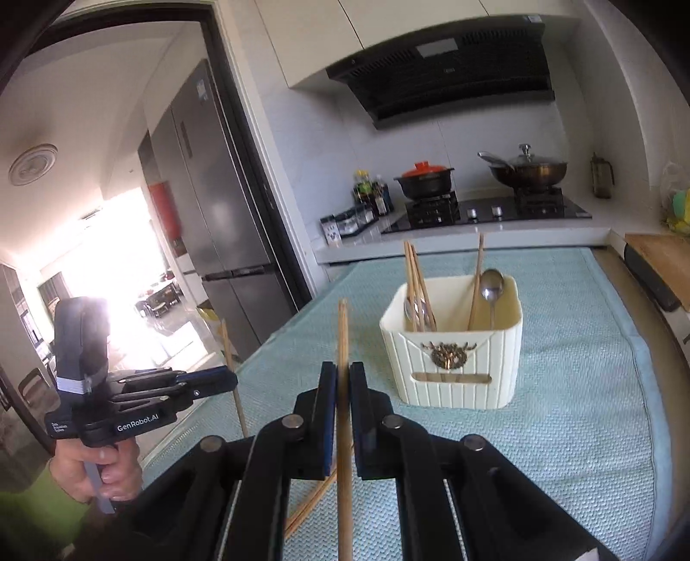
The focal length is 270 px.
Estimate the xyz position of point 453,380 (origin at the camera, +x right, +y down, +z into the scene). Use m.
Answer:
(0.125, 0.091, 0.266)

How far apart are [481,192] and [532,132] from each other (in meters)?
0.415

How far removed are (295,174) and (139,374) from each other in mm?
919

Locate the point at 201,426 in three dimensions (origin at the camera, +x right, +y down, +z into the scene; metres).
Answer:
(-0.253, 0.231, 0.390)

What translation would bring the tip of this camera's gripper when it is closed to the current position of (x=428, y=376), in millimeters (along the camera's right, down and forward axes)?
(99, 52, 152)

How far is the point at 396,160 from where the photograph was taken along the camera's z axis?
118.8 centimetres

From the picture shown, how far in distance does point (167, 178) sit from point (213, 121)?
67.4 cm

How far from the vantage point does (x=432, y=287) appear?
0.355 m

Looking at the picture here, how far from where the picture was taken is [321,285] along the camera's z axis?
3.408 feet

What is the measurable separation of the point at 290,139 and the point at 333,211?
1.220 feet

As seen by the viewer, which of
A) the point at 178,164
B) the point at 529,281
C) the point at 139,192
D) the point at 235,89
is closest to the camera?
the point at 529,281

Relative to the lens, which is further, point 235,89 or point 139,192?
point 139,192

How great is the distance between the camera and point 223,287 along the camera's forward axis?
1.432 metres

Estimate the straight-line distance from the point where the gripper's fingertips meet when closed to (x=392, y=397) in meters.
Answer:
0.251

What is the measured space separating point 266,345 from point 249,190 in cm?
66.0

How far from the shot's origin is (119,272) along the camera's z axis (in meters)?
3.080

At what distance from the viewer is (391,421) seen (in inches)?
3.03

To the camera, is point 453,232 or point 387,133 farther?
point 387,133

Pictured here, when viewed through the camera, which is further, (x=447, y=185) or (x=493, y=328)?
(x=447, y=185)

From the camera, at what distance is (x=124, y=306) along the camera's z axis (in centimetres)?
318.1

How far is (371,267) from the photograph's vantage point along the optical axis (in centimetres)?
82.9

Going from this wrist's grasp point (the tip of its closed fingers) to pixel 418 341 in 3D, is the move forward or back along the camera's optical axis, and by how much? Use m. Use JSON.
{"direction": "forward", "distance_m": 0.131}

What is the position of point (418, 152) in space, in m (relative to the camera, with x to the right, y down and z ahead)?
(0.378, -0.709, 1.108)

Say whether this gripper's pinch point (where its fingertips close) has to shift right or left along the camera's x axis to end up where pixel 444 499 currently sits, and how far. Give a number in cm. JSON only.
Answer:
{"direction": "right", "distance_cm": 2.3}

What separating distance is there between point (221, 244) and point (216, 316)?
736mm

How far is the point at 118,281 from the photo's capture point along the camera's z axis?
121.44 inches

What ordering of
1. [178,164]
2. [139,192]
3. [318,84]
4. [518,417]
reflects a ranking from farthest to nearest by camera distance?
[139,192]
[178,164]
[318,84]
[518,417]
